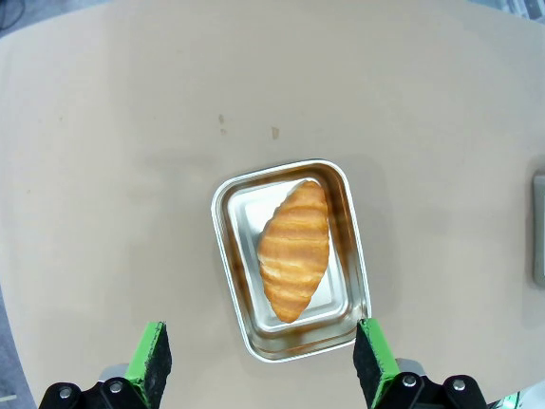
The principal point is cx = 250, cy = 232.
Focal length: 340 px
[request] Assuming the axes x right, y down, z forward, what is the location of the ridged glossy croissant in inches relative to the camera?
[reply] (1.7, 0.6, 12.6)
